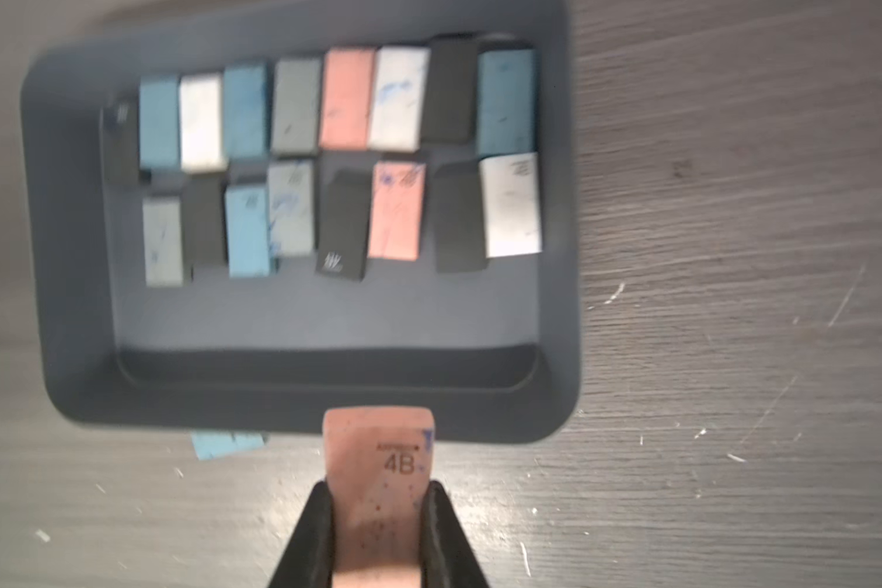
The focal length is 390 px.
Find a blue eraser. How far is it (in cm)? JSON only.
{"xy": [505, 82], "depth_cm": 18.5}
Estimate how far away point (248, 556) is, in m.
0.236
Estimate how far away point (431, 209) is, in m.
0.204
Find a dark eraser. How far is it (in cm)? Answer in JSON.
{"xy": [455, 189], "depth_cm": 19.2}
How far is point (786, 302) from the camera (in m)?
0.178
